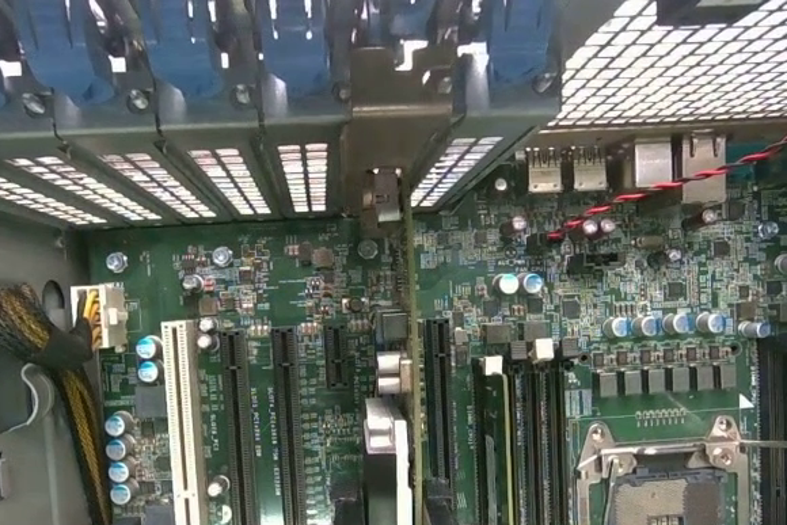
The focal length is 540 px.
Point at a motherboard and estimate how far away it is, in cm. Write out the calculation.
Location: (586, 392)
Opposite edges: (102, 387), (759, 387)
Span in pixels = 759 - 102 = 657 px
Actual span ≈ 27.6 cm
Depth = focal length * actual span / span in pixels = 540 * 27.6 / 657 = 22.7 cm
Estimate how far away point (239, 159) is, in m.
0.13
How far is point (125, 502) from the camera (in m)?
0.21
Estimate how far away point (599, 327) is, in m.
0.22
